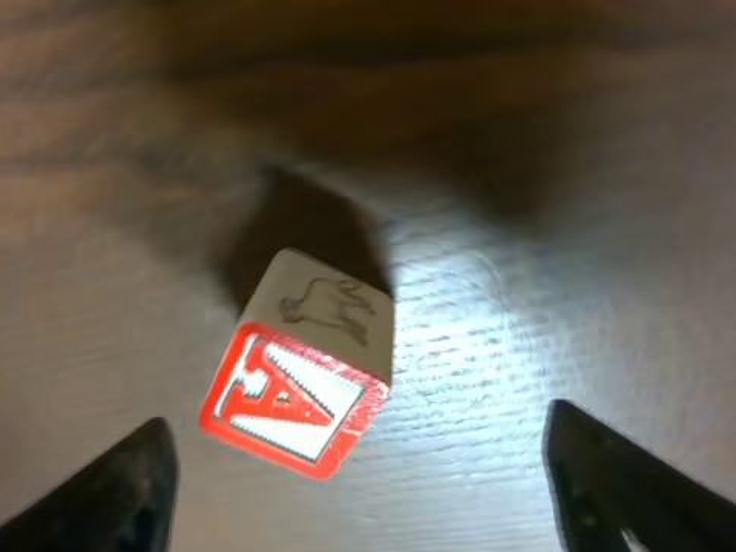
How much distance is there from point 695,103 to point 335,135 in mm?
66

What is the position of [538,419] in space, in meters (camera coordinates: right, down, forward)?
(0.043, 0.036, 0.126)

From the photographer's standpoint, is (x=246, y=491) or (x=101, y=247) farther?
(x=246, y=491)

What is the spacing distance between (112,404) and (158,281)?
0.044 m

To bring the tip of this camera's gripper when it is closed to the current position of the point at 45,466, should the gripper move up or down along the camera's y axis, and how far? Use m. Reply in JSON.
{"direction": "down", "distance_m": 0.024}

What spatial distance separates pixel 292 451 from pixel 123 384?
0.061 meters

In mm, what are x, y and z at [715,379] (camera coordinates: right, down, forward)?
(80, 24, 117)

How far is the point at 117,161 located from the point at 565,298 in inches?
3.96

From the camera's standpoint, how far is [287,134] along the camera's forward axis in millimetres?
98

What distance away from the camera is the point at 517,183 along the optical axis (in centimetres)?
10.0

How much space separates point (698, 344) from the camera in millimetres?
114

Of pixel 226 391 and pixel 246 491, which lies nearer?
pixel 226 391

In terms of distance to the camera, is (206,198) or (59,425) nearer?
(206,198)

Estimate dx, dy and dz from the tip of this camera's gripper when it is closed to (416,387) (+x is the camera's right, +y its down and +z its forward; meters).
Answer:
(0.016, -0.007, 0.029)

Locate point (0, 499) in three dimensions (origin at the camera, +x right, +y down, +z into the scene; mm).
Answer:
(-119, 72, 155)

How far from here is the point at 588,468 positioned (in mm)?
82

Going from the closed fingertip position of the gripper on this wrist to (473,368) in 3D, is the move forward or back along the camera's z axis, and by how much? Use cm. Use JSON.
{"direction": "forward", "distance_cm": 2.6}

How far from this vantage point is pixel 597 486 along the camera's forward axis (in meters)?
0.079

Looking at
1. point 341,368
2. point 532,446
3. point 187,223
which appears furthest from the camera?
point 532,446

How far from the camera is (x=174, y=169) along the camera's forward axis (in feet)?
0.337

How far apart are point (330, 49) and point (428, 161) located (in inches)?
1.11

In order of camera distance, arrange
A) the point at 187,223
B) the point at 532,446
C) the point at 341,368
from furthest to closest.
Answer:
the point at 532,446
the point at 187,223
the point at 341,368

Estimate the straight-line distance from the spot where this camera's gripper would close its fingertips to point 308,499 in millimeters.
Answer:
60

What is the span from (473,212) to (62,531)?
0.086 meters

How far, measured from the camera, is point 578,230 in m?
0.103

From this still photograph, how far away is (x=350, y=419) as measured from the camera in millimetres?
92

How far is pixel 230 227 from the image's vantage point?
0.354ft
